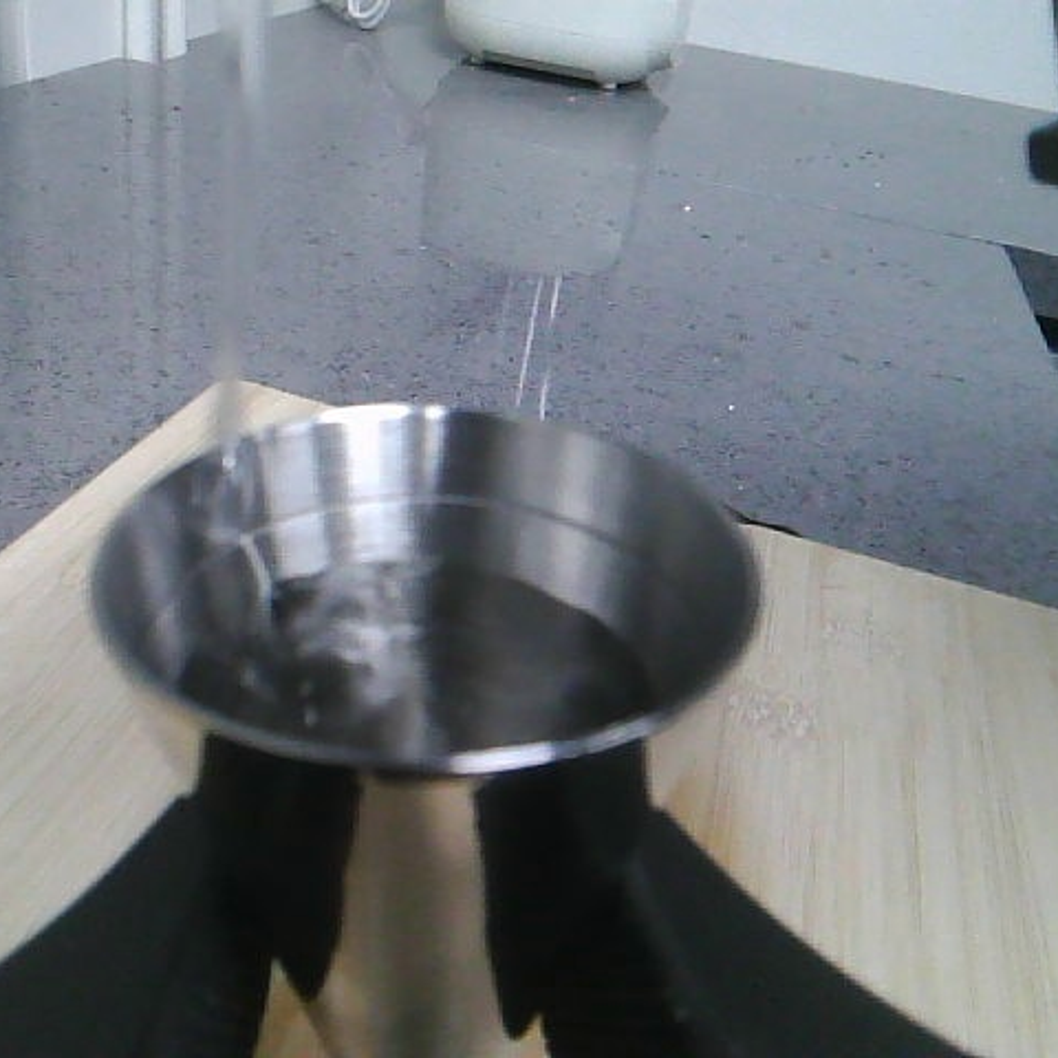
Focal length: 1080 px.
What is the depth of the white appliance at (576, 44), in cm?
90.3
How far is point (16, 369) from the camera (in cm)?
38.7
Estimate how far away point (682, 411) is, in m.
0.428
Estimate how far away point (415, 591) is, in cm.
10.1
